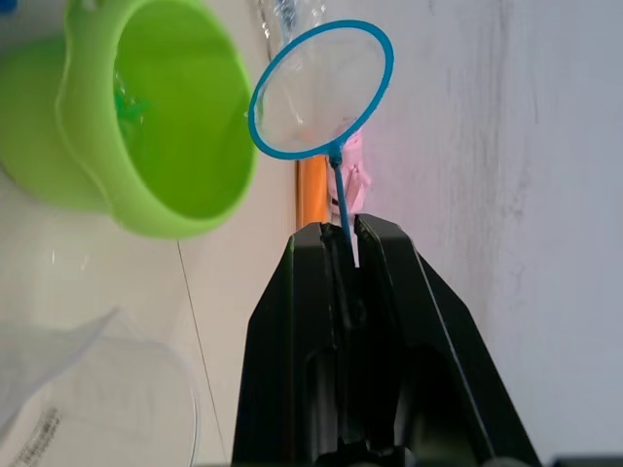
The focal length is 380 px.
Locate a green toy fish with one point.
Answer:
(129, 105)

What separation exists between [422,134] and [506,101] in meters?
0.13

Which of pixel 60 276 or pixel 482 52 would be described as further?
pixel 482 52

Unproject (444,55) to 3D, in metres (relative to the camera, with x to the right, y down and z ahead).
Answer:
(0.209, -0.277, 0.590)

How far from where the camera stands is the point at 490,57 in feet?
1.87

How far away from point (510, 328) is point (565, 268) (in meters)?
0.15

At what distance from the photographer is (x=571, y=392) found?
0.68 meters

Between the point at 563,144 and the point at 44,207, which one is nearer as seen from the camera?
the point at 44,207

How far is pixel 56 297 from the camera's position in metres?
0.21

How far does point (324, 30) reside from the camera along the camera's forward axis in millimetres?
173

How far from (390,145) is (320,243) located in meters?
0.62

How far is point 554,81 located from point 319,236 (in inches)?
24.61

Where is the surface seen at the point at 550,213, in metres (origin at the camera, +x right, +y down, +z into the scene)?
(0.388, -0.031, 0.608)

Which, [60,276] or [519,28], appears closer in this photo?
[60,276]

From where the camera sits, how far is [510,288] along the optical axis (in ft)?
2.19

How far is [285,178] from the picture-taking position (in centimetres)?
49.3

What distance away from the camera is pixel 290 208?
0.51 meters

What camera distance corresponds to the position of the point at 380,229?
0.08 metres
